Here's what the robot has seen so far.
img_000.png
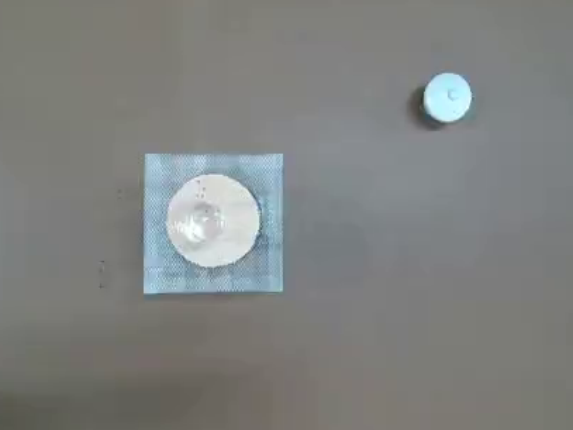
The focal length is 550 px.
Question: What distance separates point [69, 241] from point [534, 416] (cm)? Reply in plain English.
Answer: The estimated distance from point [534, 416] to point [69, 241] is 57.1 cm.

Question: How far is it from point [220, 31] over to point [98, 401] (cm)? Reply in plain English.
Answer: Taking depth into account, point [220, 31] and point [98, 401] are 44.1 cm apart.

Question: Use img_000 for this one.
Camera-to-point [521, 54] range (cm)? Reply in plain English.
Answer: The camera sees point [521, 54] at a depth of 63.6 cm.

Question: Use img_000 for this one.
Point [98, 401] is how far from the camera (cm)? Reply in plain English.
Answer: Point [98, 401] lies at roughly 60.3 cm from the camera.

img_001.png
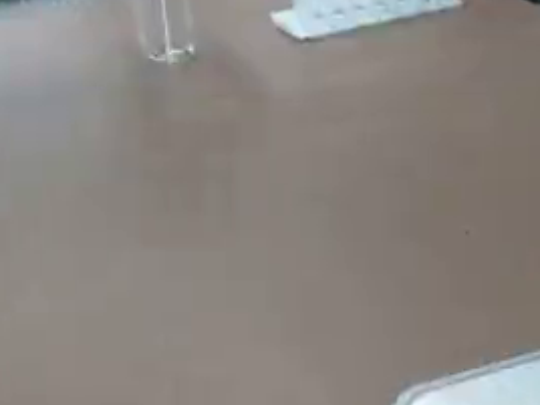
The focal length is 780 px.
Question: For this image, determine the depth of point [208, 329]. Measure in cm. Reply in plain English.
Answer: The camera sees point [208, 329] at a depth of 47.1 cm.

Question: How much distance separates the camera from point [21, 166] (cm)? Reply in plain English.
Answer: Measured from the camera, point [21, 166] is 71.6 cm away.

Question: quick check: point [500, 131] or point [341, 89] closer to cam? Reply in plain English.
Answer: Weighing point [500, 131] against point [341, 89] for camera distance, the nearer is point [500, 131].

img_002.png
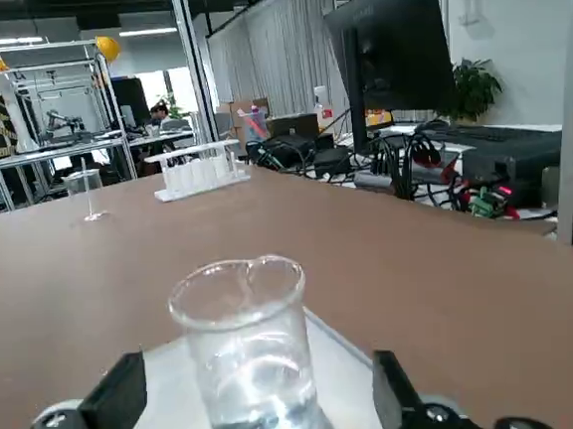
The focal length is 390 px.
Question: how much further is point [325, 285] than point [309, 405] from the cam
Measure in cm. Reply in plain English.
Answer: Relative to the camera, point [325, 285] is deeper than point [309, 405] by 20.4 cm.

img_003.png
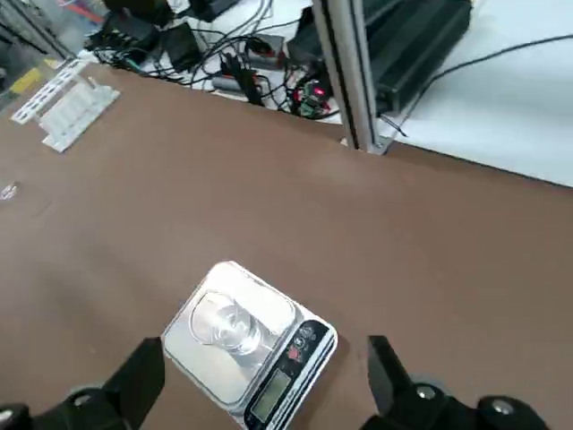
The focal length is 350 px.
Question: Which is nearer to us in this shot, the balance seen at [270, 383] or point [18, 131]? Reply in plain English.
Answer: In the depth comparison of the balance seen at [270, 383] and point [18, 131], the closer one is the balance seen at [270, 383].

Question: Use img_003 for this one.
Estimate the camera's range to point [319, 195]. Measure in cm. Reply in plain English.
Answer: The image puts point [319, 195] at a depth of 54.3 cm.

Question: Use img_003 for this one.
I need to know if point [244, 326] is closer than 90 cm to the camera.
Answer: yes

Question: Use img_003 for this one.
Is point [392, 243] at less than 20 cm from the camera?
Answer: no

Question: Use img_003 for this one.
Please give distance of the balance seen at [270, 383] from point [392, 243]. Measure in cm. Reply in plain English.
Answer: Taking depth into account, the balance seen at [270, 383] and point [392, 243] are 23.4 cm apart.

